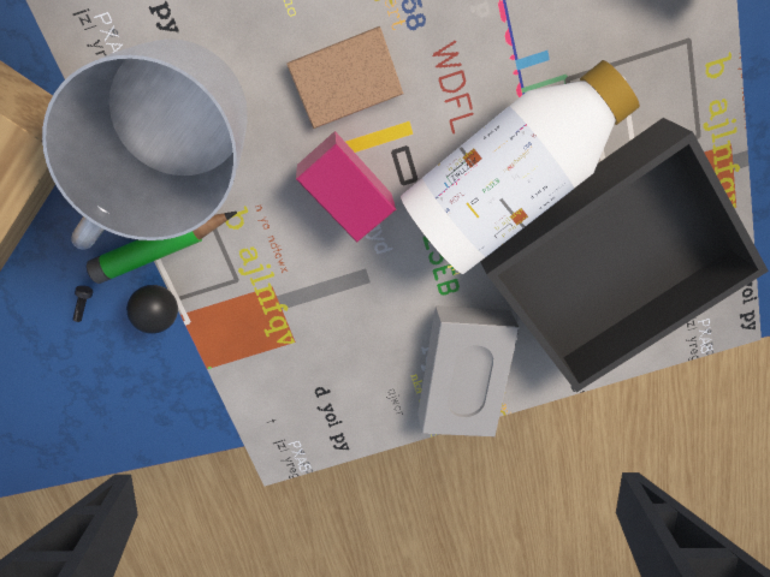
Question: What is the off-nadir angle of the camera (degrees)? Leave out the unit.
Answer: 26

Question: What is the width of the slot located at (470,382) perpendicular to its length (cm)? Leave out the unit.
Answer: 2

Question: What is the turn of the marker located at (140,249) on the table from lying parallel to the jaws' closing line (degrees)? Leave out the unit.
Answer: 22

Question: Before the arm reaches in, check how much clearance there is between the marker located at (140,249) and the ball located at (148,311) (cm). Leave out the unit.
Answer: 1

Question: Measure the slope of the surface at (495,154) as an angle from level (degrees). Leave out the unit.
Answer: 47

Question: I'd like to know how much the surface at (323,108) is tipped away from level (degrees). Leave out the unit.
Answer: 0

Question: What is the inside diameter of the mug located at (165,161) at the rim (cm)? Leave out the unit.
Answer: 7

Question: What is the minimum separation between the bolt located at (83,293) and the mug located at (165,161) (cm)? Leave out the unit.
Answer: 6

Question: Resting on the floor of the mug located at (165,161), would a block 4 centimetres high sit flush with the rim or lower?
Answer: Yes

